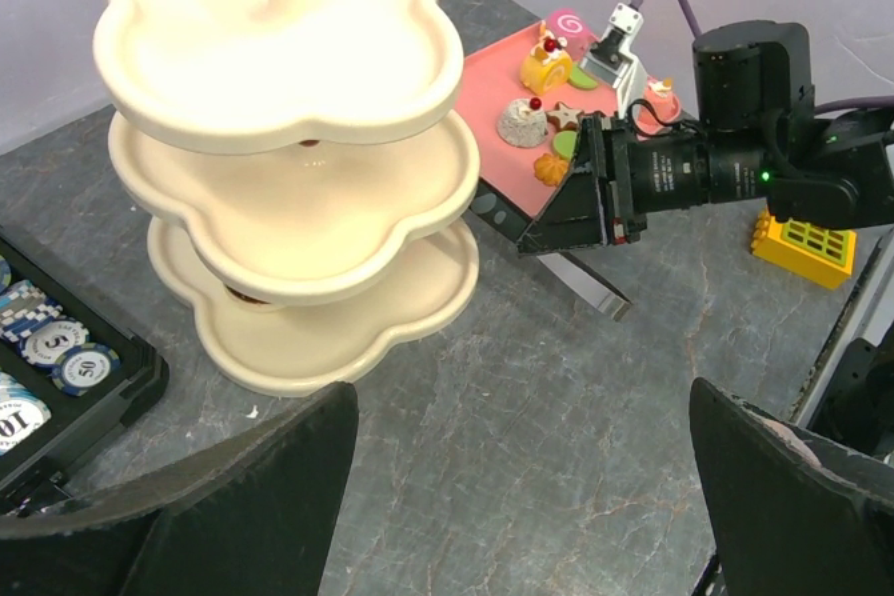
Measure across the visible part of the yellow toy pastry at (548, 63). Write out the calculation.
True size ≈ 5.5 cm
Opposite edges: (529, 54), (570, 74)
Apparent size = sqrt((570 - 529)^2 + (74 - 54)^2) = 46 px
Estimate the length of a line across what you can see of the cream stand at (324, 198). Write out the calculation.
True size ≈ 21.4 cm
Opposite edges: (134, 198), (471, 198)
Apparent size = 471 - 134 = 337 px
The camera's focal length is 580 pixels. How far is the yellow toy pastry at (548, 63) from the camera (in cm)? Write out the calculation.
Depth = focal length * true size / apparent size = 580 * 5.5 / 46 = 69.3 cm
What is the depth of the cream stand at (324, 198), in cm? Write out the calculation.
Depth = focal length * true size / apparent size = 580 * 21.4 / 337 = 36.8 cm
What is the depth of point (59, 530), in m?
0.059
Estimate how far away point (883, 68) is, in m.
0.603
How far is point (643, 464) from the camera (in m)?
0.485
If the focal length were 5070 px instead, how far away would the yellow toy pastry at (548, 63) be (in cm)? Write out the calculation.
Depth = focal length * true size / apparent size = 5070 * 5.5 / 46 = 606.2 cm
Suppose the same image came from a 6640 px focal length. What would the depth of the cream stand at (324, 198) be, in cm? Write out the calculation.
Depth = focal length * true size / apparent size = 6640 * 21.4 / 337 = 421.6 cm
